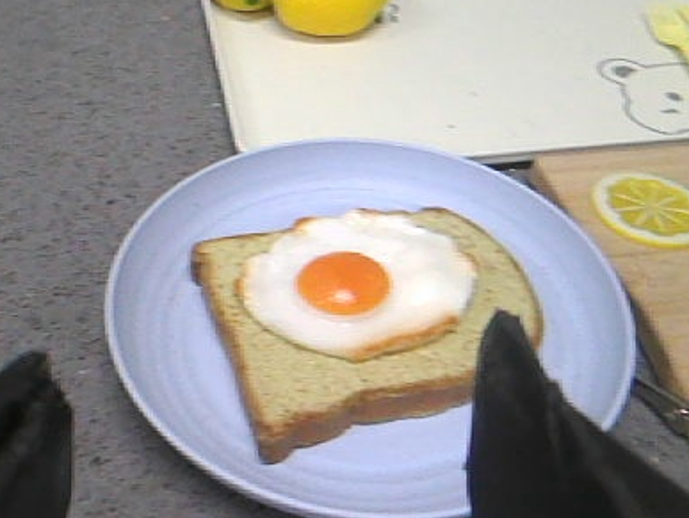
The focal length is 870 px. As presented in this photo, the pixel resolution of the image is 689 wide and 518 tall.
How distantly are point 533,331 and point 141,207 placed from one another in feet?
0.697

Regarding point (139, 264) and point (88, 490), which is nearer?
point (88, 490)

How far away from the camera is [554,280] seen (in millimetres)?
422

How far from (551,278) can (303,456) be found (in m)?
0.153

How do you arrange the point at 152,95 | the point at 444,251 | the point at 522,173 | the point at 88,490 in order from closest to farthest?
the point at 88,490
the point at 444,251
the point at 522,173
the point at 152,95

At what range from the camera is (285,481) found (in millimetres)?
337

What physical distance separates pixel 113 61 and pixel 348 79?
0.513ft

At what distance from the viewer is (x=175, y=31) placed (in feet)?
1.979

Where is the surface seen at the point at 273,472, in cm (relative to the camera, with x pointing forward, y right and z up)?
(33.9, -2.8, -8.2)

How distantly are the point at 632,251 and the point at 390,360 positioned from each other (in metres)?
0.151

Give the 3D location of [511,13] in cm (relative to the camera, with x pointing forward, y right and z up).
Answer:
(65.4, 12.4, 18.3)

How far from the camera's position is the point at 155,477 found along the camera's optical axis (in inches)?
13.37

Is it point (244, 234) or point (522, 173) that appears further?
point (522, 173)

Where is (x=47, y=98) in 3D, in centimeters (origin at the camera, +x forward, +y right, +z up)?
(52.8, -18.4, 9.9)

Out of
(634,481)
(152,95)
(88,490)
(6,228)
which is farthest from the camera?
(152,95)

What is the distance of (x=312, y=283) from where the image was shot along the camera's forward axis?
14.75 inches

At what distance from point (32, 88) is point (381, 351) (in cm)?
31.0

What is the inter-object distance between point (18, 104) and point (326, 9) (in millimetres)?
208

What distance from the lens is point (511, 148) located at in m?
0.523

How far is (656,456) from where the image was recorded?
1.213 feet

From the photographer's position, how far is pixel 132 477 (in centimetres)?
33.8

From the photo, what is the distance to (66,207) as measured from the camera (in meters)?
0.455

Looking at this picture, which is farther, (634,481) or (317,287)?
(317,287)
